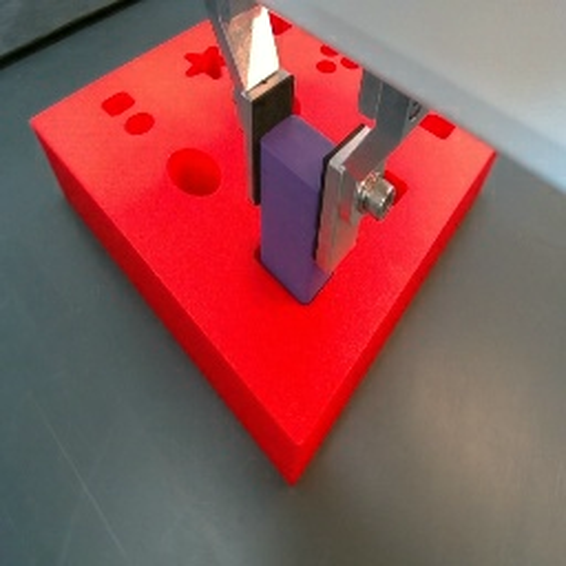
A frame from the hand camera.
range to the spot at (527, 500) (cm): 16.4
camera depth of the spot at (518, 418) (cm): 18.3
the spot at (339, 63) depth estimate (cm): 25.6
the spot at (65, 414) or the spot at (467, 299) in front: spot at (65, 414)
measured depth of the spot at (140, 514) (cm): 16.0
lens-to-spot at (191, 383) distance (cm): 19.0
dist the spot at (65, 414) to the spot at (518, 418) (cm): 24.0
